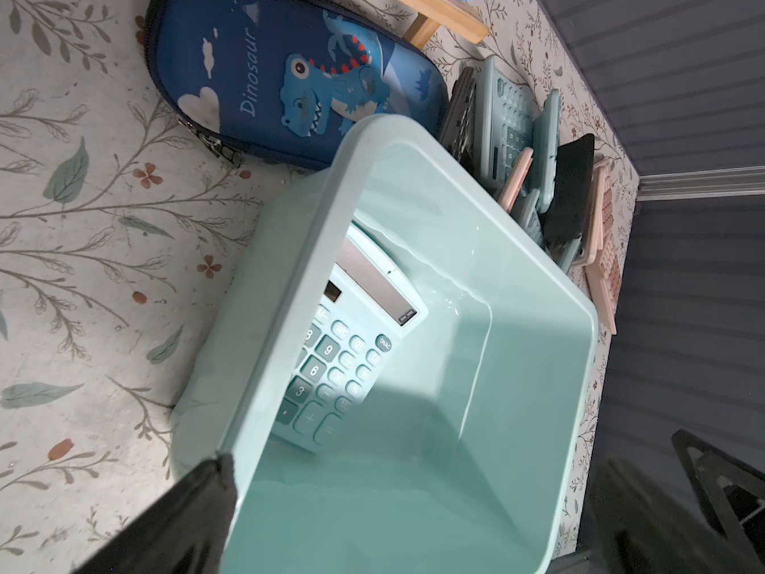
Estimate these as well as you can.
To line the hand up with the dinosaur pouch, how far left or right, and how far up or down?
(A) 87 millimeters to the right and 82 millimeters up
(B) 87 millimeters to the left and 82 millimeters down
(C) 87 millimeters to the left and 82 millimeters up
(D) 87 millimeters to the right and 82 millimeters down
(C) 87 millimeters to the left and 82 millimeters up
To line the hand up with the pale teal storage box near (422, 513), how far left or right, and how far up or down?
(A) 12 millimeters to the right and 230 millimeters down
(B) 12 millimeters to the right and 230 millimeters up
(A) 12 millimeters to the right and 230 millimeters down
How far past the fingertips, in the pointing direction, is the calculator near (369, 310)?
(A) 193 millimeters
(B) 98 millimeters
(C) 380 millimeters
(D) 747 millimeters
(A) 193 millimeters
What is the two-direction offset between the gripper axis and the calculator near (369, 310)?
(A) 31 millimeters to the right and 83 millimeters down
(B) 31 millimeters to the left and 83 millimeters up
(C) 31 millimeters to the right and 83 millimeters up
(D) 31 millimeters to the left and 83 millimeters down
(D) 31 millimeters to the left and 83 millimeters down
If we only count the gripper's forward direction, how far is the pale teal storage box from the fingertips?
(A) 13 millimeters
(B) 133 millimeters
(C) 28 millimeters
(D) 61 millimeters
(B) 133 millimeters
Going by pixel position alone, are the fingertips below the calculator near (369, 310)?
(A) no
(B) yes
(B) yes
